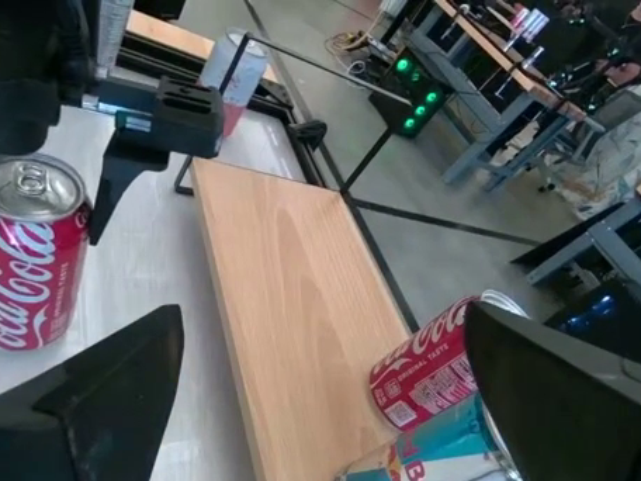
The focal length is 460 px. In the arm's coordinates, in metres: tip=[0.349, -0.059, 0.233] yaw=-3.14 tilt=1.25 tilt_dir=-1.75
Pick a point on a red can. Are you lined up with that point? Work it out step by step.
Red can: pixel (23, 253)
Going straight down, the gripper lands: below the image
Offset right in the image ≈ -0.093 m
Offset up in the image ≈ 0.105 m
Image right, in the arm's axes = (cos(yaw), sin(yaw)) = (cos(-3.14), sin(-3.14)) = (-1.000, -0.002)
Image up, in the arm's axes = (-sin(yaw), cos(yaw)) = (0.002, -1.000)
Move = offset right × image right + offset up × image up = -0.093 × (-1.000, -0.002) + 0.105 × (0.002, -1.000) = (0.093, -0.105) m
Target = tip + move = (0.349, -0.059) + (0.093, -0.105) = (0.442, -0.164) m
Length of the move = √(0.093² + (-0.105)²) = 0.140 m
Lined up (within 0.02 m)? 0.140 ≥ 0.02, so no
